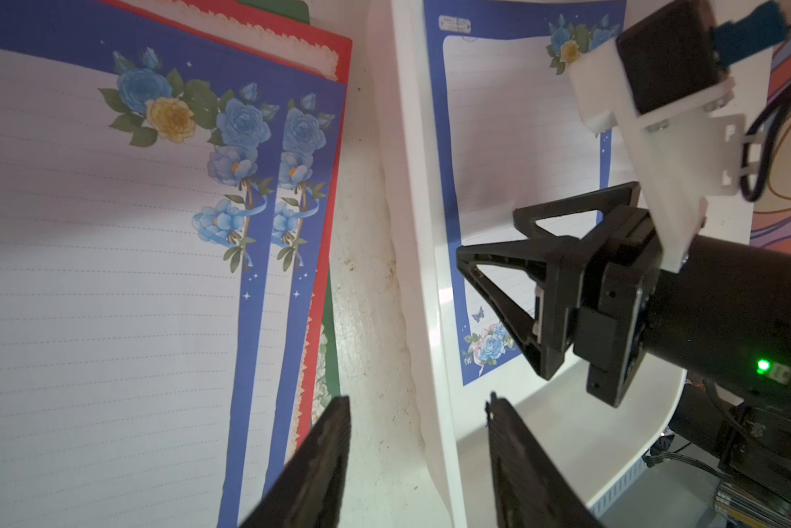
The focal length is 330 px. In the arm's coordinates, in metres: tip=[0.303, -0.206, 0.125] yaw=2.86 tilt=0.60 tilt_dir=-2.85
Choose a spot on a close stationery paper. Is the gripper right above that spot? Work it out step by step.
Close stationery paper: at (148, 105)
Going straight down, the gripper lands at: (324, 299)
Gap right in the image ≈ -0.070 m
Gap up in the image ≈ 0.094 m
Image right, in the arm's axes = (cos(yaw), sin(yaw)) = (cos(2.86), sin(2.86)) = (-0.961, 0.278)
Image up, in the arm's axes = (-sin(yaw), cos(yaw)) = (-0.278, -0.961)
Move = gap right * image right + gap up * image up = -0.070 * (-0.961, 0.278) + 0.094 * (-0.278, -0.961) = (0.041, -0.110) m
Goal = tip + move = (0.303, -0.206) + (0.041, -0.110) = (0.344, -0.316) m
Distance to move = sqrt(0.041^2 + (-0.110)^2) = 0.117 m
Lined up (within 0.02 m)? 0.117 >= 0.02, so no
